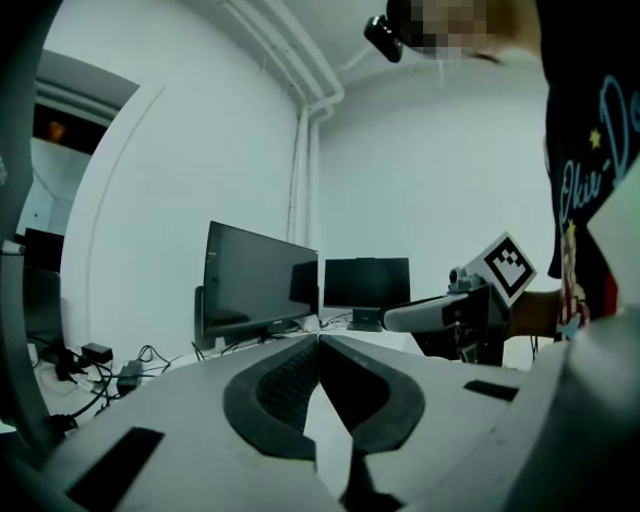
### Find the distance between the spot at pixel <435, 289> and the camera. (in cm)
About 97.5 cm

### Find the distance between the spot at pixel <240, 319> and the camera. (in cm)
About 52.5 cm

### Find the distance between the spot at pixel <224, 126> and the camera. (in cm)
About 69.3 cm

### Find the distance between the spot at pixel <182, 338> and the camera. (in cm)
About 49.1 cm

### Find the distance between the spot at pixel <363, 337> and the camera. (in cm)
About 80.5 cm

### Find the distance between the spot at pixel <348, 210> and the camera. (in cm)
About 131.4 cm

